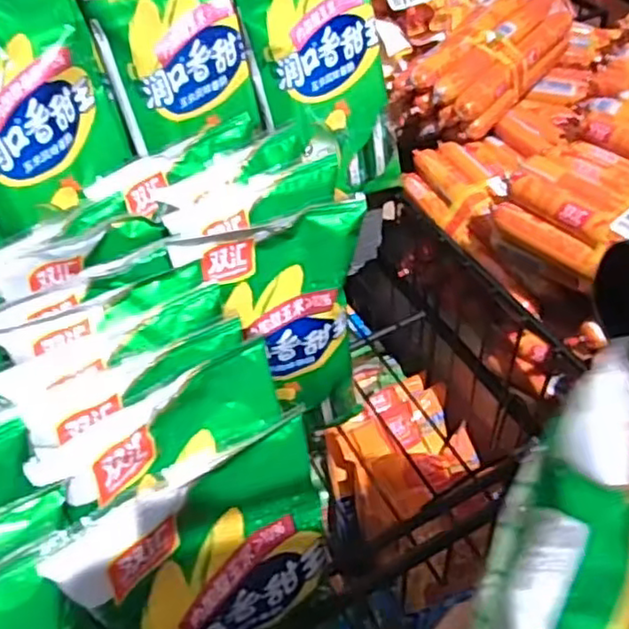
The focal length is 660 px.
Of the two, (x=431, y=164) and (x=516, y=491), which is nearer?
(x=516, y=491)

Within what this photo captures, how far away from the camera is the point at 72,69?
397 millimetres

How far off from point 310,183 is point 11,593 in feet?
0.83

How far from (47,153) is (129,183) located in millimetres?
53

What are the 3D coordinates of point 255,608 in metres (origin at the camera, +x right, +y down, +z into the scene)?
(-0.027, 0.133, 0.309)

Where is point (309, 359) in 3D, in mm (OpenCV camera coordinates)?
(-3, 27, 410)

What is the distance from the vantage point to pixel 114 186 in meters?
0.39

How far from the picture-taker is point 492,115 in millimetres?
524

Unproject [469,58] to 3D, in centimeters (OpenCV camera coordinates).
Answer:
(12.3, -20.2, 51.1)

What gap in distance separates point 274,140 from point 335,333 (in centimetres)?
13.0

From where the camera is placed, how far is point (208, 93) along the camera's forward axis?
1.418 ft

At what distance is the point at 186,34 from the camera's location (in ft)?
1.34

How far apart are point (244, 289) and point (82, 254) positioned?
0.297 ft

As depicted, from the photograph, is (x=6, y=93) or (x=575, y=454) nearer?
(x=575, y=454)

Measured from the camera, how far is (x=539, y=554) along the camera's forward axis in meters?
0.17

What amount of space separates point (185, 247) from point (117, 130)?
0.440ft

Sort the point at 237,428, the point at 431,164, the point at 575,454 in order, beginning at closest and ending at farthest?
the point at 575,454 < the point at 237,428 < the point at 431,164

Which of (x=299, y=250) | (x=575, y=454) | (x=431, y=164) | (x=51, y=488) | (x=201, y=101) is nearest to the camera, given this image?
(x=575, y=454)

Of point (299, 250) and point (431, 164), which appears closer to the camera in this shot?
point (299, 250)

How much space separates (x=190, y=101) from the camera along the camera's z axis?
428 millimetres

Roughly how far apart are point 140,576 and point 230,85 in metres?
0.31

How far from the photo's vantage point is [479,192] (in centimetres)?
48.4

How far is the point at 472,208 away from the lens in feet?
1.57
